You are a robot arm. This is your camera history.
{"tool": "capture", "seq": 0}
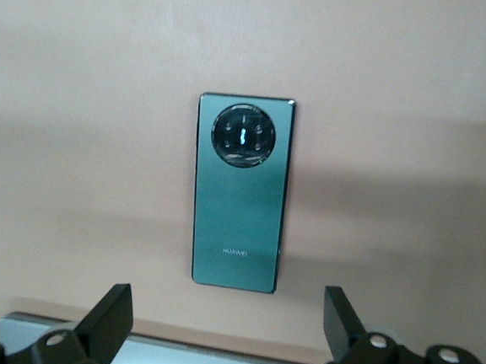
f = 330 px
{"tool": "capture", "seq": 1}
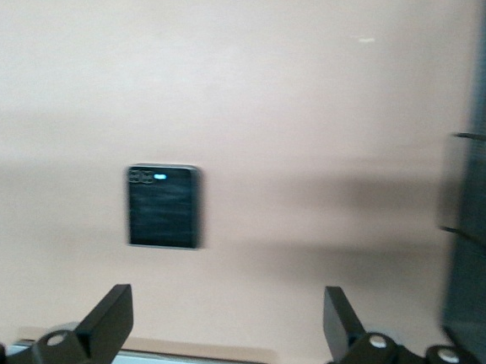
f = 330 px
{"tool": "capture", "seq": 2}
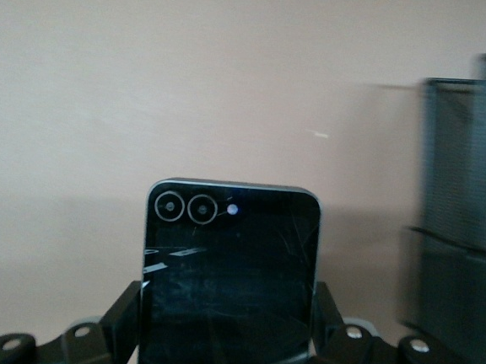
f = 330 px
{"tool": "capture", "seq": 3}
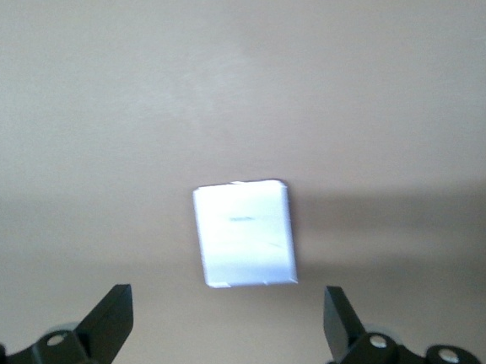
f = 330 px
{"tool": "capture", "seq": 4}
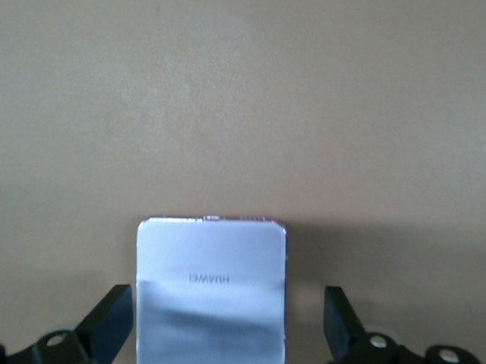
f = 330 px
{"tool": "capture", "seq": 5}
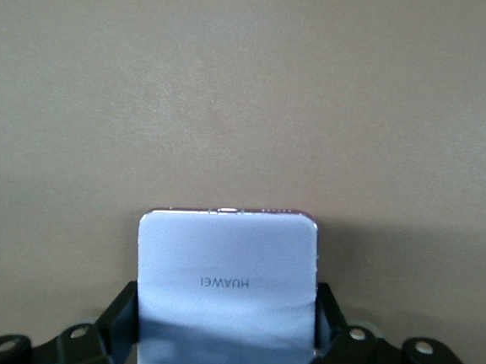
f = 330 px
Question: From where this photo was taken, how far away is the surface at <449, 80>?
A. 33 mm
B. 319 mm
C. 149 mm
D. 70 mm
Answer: C

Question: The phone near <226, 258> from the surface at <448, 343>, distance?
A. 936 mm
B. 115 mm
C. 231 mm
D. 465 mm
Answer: B

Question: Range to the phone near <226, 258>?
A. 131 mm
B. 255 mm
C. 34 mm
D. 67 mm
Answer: A

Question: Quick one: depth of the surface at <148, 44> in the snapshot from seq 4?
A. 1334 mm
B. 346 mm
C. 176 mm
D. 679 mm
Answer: C

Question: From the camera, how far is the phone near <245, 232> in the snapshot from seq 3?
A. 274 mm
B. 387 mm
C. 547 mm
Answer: A

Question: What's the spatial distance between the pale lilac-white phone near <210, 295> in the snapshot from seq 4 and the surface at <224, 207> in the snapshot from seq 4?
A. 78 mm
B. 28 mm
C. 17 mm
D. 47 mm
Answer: D

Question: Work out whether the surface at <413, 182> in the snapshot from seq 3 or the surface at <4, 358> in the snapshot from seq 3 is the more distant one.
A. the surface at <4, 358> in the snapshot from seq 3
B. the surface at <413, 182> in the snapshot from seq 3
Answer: B

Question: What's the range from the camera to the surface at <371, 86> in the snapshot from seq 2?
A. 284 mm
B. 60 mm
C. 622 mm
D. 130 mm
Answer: A

